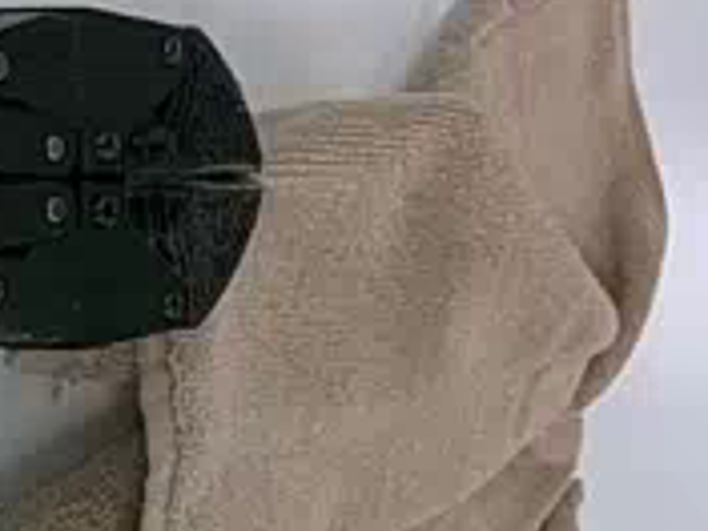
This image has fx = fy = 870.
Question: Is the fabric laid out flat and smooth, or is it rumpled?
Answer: It is rumpled, with folds and creases.

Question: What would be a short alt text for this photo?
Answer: Black gripper at a crumpled beige cloth

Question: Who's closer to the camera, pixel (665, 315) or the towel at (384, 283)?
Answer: the towel at (384, 283)

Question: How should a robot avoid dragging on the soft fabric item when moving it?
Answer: Pinch it firmly by an edge or corner and lift it clear of the surface before moving it.

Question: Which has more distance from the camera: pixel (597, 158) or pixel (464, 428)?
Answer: pixel (597, 158)

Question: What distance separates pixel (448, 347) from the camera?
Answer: 0.281 meters

